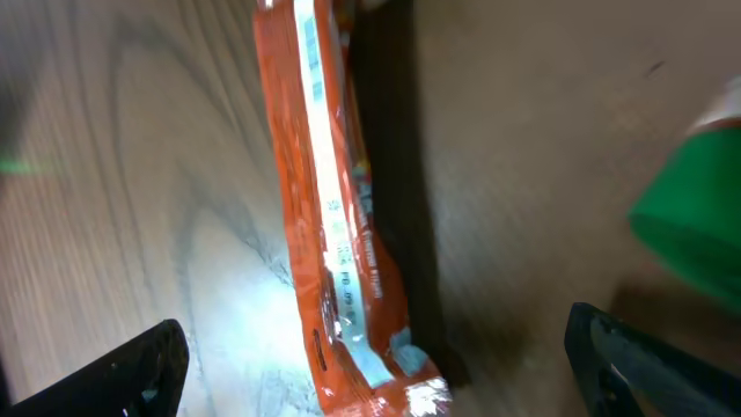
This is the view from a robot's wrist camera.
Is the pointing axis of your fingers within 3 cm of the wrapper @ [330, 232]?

yep

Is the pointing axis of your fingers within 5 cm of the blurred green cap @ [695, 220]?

nope

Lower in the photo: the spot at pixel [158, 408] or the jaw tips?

The spot at pixel [158, 408].

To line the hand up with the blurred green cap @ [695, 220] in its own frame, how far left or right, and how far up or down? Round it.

Right 10 cm, then up 2 cm.

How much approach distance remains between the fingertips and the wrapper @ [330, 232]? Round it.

About 3 cm.

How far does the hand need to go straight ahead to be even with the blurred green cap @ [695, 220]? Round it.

Approximately 3 cm.

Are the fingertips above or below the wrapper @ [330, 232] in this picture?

Below.

